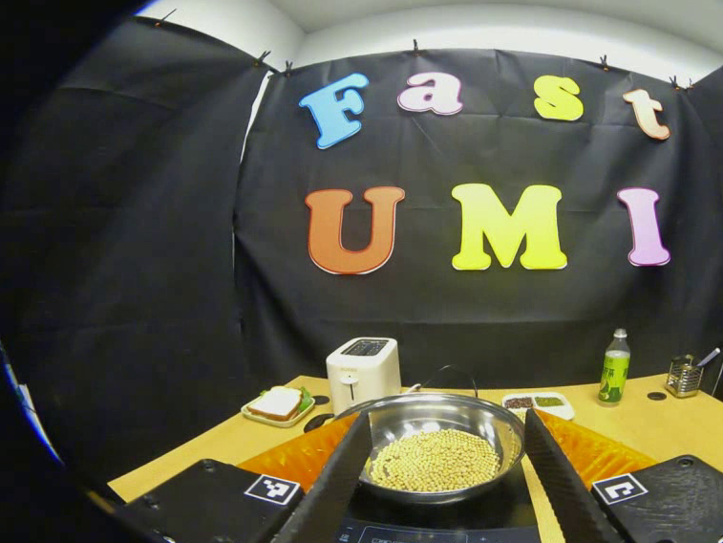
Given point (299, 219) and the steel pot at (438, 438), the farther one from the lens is point (299, 219).
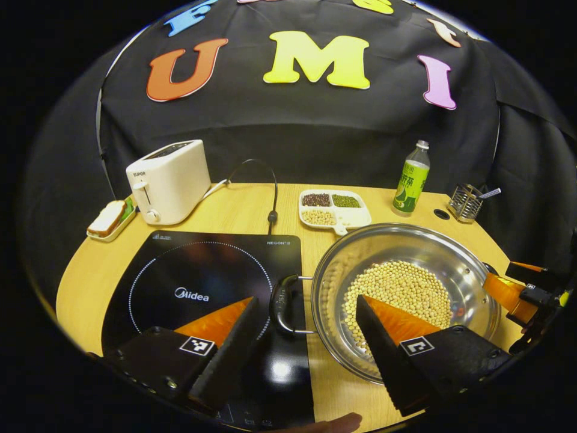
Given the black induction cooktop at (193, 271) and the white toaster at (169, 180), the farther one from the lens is the white toaster.
